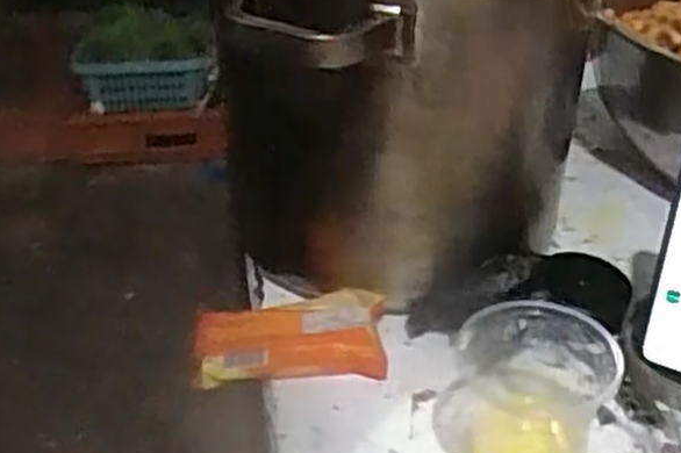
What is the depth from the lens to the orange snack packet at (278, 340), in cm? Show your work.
Edges: (193, 346), (380, 335)
True size across the view ≈ 12.7 cm
Size in pixels = √((380 - 193)² + (346 - 335)²) = 187 px
Focal length ≈ 920 px
Depth = focal length · true size / size in pixels = 920 · 12.7 / 187 = 62.5 cm
